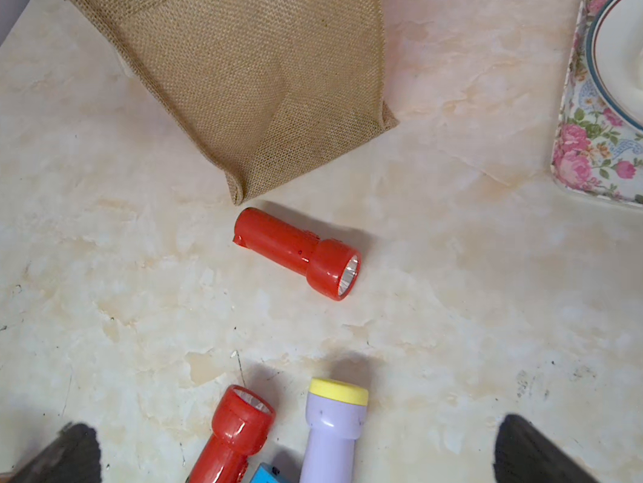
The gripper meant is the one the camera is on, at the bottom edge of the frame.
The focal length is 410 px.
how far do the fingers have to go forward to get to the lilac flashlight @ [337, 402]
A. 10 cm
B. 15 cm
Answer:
B
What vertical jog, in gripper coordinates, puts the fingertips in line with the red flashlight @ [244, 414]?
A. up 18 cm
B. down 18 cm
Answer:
B
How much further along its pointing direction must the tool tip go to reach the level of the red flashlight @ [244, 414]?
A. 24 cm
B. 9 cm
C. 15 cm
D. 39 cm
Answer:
C
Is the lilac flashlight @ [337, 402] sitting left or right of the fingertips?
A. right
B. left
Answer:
A
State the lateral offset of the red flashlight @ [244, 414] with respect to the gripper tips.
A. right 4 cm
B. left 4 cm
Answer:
B
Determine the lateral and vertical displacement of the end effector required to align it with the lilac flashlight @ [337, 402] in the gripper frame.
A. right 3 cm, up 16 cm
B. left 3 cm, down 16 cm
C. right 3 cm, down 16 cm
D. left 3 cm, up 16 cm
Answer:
C
